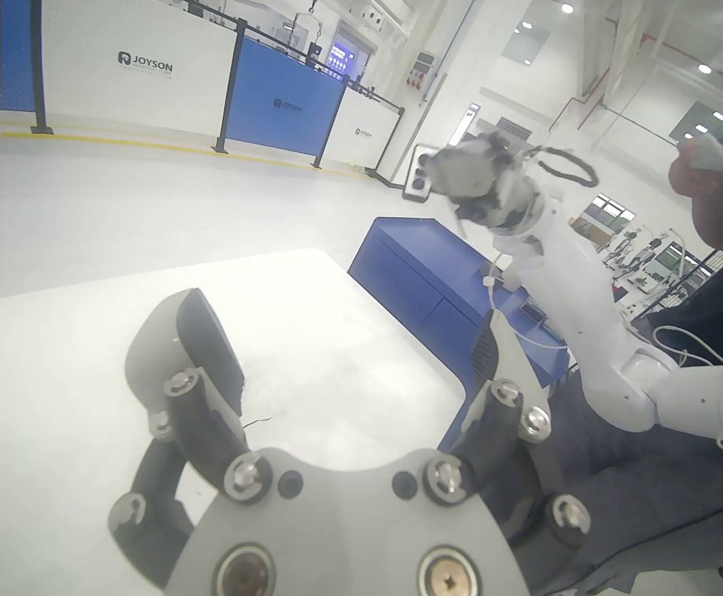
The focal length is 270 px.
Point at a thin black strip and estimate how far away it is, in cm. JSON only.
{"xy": [239, 23], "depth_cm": 222.3}
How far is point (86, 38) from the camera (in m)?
1.654
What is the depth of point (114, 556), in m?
0.241
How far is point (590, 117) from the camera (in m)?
4.898
